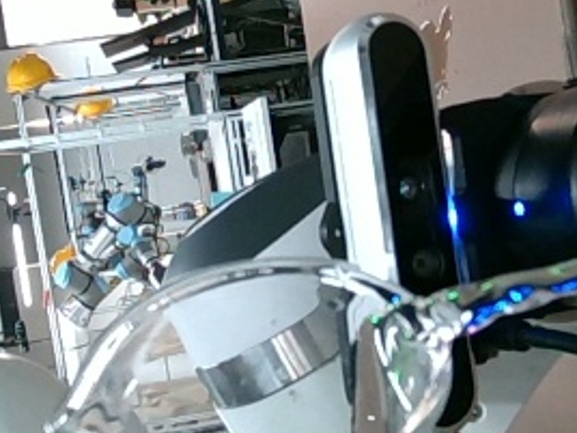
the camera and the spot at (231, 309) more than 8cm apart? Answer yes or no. Yes.
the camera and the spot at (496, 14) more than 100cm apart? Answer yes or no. No.
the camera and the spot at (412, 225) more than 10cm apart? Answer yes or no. Yes.
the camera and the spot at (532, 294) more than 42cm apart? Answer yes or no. No.
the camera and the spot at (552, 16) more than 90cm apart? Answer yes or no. No.
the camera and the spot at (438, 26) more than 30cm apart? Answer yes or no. Yes.
